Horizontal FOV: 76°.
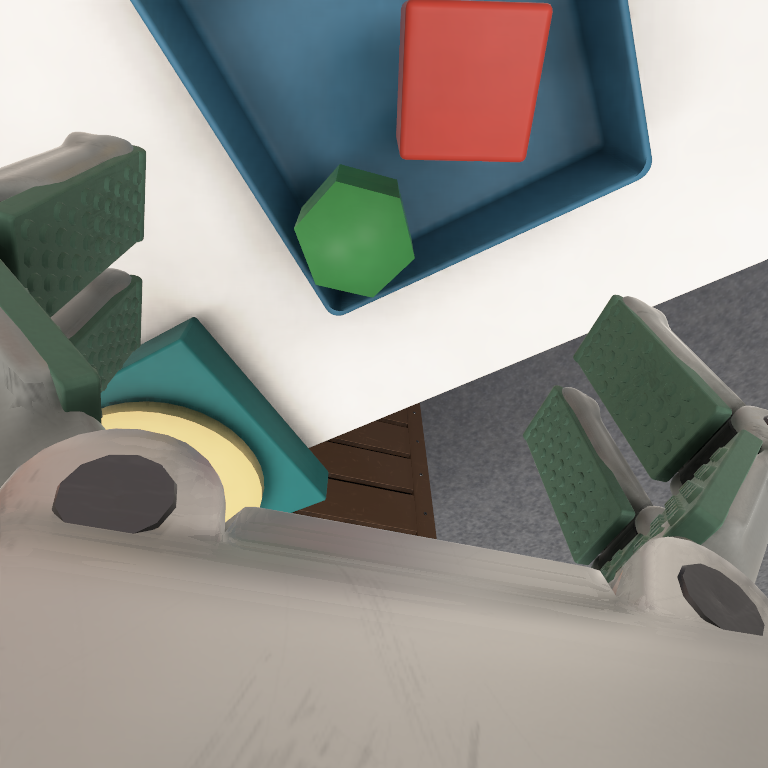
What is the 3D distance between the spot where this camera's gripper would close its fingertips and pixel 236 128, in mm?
116

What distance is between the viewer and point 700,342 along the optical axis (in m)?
1.165

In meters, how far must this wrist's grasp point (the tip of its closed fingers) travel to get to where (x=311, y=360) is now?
0.164

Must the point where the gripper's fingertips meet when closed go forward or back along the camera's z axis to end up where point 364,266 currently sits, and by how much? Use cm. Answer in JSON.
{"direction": "forward", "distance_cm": 4.3}

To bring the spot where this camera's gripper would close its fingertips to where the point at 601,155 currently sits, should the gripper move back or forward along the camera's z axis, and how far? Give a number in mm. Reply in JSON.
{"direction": "forward", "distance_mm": 85}

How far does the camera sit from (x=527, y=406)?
127.3cm

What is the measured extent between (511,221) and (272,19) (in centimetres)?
12.1

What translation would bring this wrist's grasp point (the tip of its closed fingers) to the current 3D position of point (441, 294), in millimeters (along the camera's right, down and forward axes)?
(34, -31, 136)

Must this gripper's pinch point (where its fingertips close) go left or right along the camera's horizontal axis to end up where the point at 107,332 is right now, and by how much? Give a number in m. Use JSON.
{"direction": "left", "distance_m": 0.057}

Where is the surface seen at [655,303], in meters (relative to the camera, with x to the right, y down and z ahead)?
(0.149, -0.044, 0.269)

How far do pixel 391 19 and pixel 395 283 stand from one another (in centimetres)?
10.0

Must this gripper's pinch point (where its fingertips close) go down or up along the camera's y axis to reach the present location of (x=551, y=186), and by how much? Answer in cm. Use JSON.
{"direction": "up", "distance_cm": 6.8}

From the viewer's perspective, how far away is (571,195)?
0.649 ft

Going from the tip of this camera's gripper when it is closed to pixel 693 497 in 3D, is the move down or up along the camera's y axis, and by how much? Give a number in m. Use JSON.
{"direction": "down", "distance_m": 0.032}

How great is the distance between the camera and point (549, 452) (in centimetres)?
13.7

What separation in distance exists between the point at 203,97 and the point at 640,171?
6.35 inches

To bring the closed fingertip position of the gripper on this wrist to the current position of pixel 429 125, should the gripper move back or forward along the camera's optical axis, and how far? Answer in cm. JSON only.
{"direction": "forward", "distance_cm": 2.0}

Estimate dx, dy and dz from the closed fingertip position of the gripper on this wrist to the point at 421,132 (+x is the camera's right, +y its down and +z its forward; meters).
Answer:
(0.015, -0.059, 0.021)

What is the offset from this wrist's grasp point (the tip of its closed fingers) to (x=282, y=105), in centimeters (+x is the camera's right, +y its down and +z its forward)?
(-3.9, -10.0, 7.9)

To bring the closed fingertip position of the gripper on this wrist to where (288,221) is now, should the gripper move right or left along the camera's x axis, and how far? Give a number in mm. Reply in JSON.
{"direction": "left", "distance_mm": 37}
